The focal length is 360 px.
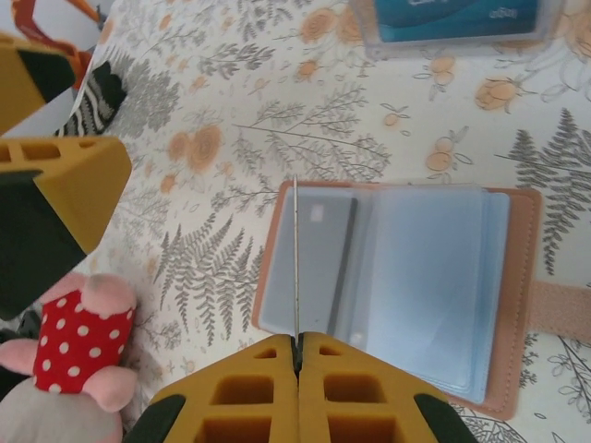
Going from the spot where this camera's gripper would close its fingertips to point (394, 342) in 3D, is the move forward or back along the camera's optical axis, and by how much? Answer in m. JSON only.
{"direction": "forward", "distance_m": 0.091}

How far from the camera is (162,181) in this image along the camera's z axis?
36.6 cm

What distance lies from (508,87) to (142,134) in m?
0.36

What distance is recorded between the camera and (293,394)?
6.3 cm

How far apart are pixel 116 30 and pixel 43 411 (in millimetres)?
494

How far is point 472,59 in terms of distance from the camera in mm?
203

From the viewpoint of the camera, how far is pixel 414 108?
0.715 feet

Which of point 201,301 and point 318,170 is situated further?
point 201,301

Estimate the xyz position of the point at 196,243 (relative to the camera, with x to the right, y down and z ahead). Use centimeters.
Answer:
(-8.6, 1.9, 31.2)

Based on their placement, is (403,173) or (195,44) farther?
(195,44)

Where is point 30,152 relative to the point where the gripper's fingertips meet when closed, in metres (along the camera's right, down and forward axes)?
(-0.087, -0.056, 0.023)

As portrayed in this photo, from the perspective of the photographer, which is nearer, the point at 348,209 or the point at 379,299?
the point at 379,299

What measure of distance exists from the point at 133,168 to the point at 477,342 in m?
0.38

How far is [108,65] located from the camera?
1.550 ft

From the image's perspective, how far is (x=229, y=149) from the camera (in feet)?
1.03

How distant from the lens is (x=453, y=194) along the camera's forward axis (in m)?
0.18

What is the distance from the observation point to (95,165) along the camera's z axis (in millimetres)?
123

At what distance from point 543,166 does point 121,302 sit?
0.31 m

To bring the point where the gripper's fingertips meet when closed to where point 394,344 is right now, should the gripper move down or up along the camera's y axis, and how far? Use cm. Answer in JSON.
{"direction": "down", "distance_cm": 2.9}

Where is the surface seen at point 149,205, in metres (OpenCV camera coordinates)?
(-0.151, -0.016, 0.371)

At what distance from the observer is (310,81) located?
0.27 meters

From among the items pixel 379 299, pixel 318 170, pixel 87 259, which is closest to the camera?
pixel 379 299

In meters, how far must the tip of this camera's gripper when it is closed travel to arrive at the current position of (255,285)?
0.17

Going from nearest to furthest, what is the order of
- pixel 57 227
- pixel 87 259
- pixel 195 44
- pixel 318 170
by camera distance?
pixel 57 227
pixel 318 170
pixel 195 44
pixel 87 259

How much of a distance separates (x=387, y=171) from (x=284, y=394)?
0.18 m

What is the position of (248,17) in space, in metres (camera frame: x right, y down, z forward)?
(-0.045, -0.190, 0.338)

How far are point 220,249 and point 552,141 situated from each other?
22.8cm
